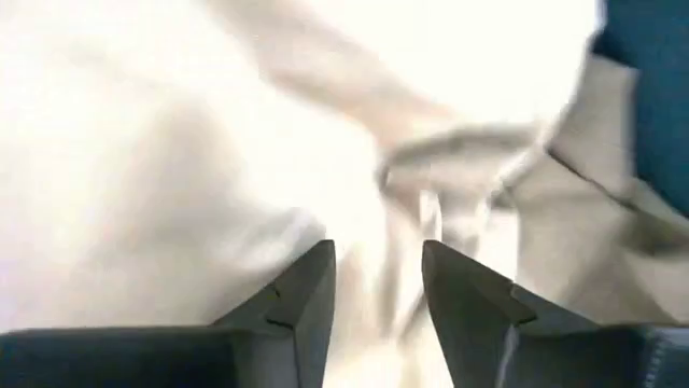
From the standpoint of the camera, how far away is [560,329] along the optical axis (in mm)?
56

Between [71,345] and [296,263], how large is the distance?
5.3 cm

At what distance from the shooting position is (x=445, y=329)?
0.088 metres

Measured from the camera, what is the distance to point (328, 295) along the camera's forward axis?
8.7 cm

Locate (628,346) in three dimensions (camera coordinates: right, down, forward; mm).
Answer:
(30, 16, 37)

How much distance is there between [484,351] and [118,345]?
2.42 inches

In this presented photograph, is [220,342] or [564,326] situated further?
[564,326]

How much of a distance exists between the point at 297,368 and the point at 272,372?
1.4 cm

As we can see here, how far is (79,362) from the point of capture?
3.5 cm

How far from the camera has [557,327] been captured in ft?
0.187

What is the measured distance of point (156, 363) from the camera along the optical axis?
35 millimetres

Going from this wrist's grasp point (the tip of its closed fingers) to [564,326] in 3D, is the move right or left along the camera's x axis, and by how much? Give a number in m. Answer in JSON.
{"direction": "right", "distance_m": 0.025}

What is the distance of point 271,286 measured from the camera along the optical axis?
0.073 meters

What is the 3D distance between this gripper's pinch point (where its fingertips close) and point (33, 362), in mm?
85

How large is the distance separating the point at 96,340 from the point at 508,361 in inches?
2.37

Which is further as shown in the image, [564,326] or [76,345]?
[564,326]

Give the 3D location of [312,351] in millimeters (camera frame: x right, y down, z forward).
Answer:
(-7, 32, 71)

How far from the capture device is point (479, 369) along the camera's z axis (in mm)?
71

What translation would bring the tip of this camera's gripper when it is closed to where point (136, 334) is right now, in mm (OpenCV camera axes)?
(-32, -4, -74)

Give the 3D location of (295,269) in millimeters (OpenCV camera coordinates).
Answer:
(-12, 17, 82)

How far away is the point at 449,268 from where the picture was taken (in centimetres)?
8.4

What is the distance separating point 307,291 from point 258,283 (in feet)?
0.118

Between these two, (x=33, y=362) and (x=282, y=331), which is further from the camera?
(x=282, y=331)
